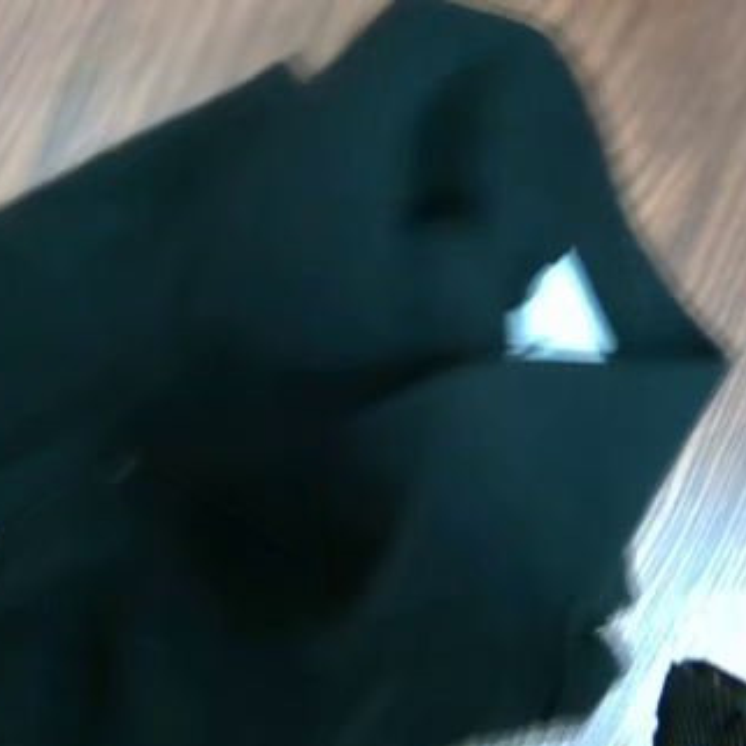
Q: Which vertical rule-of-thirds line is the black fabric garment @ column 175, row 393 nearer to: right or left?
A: Left
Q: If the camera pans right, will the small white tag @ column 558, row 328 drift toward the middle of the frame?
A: Yes
